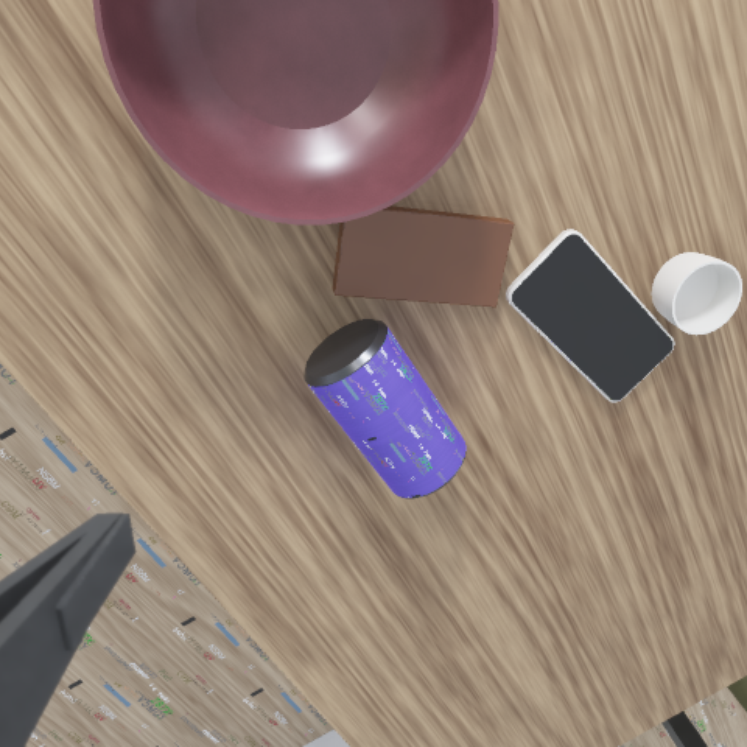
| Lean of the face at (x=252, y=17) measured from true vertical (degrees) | 90 |
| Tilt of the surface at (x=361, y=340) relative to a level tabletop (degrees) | 90 |
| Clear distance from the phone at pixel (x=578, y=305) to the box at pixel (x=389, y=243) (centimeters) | 1.1 |
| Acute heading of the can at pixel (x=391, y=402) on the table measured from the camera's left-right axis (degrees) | 58 |
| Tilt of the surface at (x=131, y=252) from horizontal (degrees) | 0 |
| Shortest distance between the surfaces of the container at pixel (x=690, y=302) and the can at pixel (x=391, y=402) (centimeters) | 18.1 |
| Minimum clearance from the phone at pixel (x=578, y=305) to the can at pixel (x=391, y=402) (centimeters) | 8.6 |
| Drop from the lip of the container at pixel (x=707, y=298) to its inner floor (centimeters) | 2.4 |
